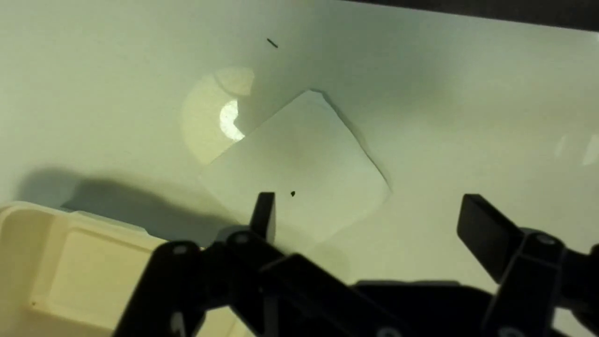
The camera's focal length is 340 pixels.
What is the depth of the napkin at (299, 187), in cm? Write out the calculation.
Physical size ≈ 11.7 cm
Opposite edges: (256, 129), (333, 233)
Apparent size = √((333 − 256)² + (233 − 129)²) = 129 px
Depth = focal length × physical size ÷ apparent size = 340 × 11.7 ÷ 129 = 30.8 cm
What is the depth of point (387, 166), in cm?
29.8
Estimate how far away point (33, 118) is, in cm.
25.8
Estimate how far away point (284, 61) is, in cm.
26.1
